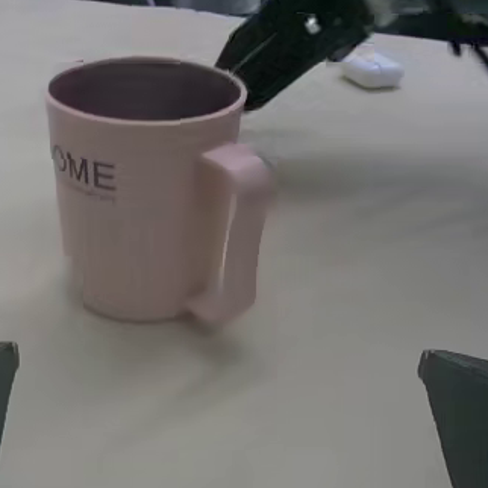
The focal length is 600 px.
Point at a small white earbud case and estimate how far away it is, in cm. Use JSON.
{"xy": [370, 67], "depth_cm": 48.7}
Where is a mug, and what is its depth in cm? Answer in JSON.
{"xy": [149, 193], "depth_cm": 22.0}
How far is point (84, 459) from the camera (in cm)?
21.2
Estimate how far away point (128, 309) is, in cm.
25.5
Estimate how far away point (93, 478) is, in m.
0.205
